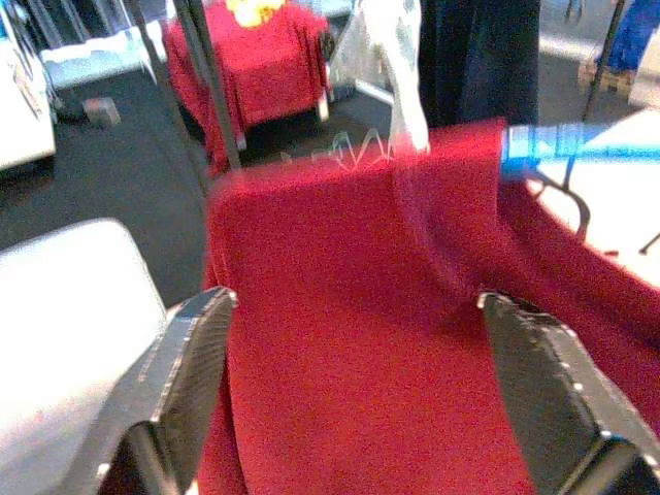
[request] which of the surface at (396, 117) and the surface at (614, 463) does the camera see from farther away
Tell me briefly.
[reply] It's the surface at (396, 117).
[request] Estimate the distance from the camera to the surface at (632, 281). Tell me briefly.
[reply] The depth is 93 mm.
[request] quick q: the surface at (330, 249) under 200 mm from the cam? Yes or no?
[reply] yes
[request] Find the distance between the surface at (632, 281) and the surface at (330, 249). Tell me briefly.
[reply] I'd say 71 mm.
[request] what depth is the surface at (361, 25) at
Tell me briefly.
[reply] About 634 mm from the camera.
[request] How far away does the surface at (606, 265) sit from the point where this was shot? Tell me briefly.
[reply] I'd say 94 mm.
